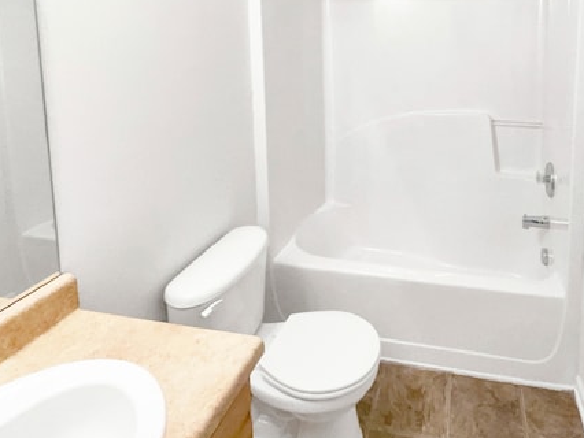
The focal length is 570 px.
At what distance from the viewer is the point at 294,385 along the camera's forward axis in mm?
1759

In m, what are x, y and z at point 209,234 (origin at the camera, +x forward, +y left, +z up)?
(2.05, 0.30, -0.06)

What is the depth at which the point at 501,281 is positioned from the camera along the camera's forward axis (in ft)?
7.95

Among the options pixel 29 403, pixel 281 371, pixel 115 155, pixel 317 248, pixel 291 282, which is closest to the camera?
pixel 29 403

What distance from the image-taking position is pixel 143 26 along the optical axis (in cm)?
158

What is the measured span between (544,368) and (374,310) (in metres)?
0.73

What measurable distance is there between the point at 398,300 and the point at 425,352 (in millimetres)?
270

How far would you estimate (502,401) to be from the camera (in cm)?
234

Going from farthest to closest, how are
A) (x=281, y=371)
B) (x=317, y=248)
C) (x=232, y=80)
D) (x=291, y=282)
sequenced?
(x=317, y=248), (x=291, y=282), (x=232, y=80), (x=281, y=371)

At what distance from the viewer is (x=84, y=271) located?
1.42m

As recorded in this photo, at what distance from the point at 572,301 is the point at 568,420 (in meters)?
0.45

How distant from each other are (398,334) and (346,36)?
166 centimetres

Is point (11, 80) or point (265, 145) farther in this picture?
point (265, 145)

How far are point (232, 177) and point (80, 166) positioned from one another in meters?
0.91

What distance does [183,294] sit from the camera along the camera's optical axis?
1.67 m

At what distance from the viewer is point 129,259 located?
1.60 meters

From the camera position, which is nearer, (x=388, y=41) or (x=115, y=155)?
(x=115, y=155)

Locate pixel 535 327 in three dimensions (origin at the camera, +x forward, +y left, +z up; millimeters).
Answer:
(2373, -991, -443)

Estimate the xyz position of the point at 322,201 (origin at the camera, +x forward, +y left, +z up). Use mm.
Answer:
(3329, -178, 101)

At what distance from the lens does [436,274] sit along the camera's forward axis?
250 centimetres

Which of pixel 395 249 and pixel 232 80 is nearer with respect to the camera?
pixel 232 80

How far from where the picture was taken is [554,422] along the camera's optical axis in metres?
2.20

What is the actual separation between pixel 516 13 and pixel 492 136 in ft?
2.05
